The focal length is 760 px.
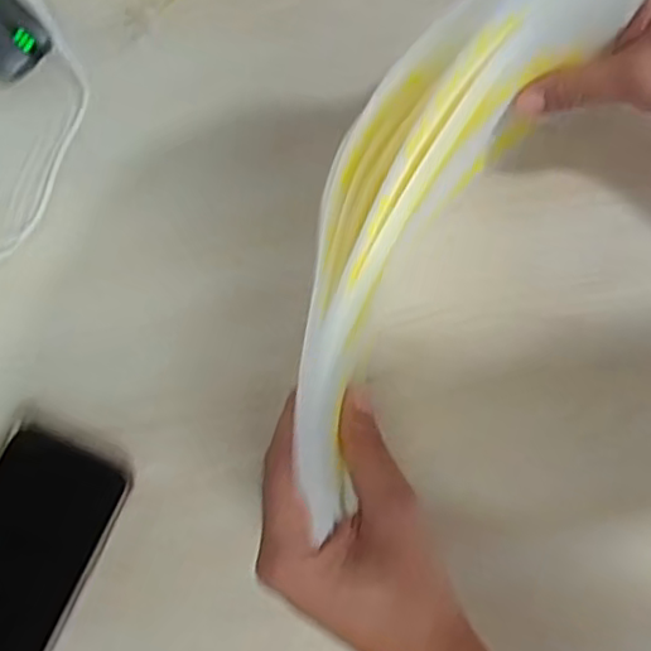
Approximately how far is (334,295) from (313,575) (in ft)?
0.41

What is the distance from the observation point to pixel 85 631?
422mm

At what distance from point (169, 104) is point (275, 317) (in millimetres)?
159

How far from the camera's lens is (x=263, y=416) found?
0.46 metres

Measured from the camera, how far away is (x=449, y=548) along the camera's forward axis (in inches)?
17.25

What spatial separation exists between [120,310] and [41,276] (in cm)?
5.4

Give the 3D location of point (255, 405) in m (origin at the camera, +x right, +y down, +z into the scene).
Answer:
(-0.043, 0.048, 0.456)

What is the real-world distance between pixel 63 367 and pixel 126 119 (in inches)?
6.55

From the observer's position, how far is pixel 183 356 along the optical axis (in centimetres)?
45.8

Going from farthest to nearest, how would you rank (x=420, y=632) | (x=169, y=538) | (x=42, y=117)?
(x=42, y=117) > (x=169, y=538) > (x=420, y=632)

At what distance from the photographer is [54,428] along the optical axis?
0.45m

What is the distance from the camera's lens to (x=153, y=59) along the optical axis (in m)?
0.49

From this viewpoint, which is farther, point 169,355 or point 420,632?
point 169,355

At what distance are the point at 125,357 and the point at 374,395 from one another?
0.15 meters

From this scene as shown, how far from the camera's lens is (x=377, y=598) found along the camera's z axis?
34.4 cm

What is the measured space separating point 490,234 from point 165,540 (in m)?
0.27

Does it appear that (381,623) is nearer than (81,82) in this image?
Yes

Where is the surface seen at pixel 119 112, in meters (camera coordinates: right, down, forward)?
(-0.135, -0.139, 0.488)

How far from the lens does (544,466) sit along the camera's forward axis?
45.0 cm

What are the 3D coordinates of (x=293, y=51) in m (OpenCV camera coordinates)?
(-0.022, -0.184, 0.505)

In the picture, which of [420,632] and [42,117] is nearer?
[420,632]

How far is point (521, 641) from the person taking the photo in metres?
0.43

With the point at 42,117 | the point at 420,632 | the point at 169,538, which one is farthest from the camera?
the point at 42,117
